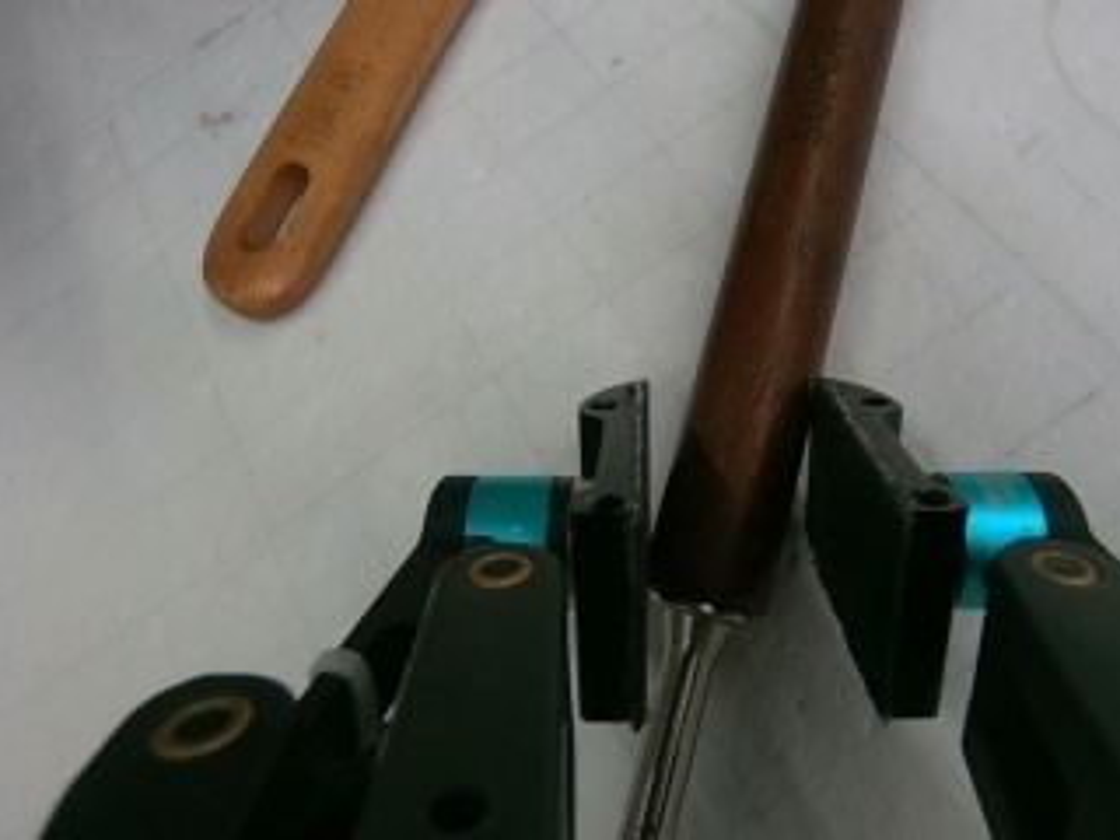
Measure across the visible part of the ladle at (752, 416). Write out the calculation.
Physical size ≈ 1.4 cm
Endpoints: (692, 400), (807, 431)
Apparent size = sqrt((807 - 692)^2 + (431 - 400)^2) = 119 px
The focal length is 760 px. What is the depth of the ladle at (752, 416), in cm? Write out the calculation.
Depth = focal length * physical size / apparent size = 760 * 1.4 / 119 = 8.9 cm
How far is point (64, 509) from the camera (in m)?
0.144
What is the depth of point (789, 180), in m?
0.099
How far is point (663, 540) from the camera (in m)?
0.090
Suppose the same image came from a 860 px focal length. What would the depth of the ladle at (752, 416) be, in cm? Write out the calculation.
Depth = focal length * physical size / apparent size = 860 * 1.4 / 119 = 10.1 cm
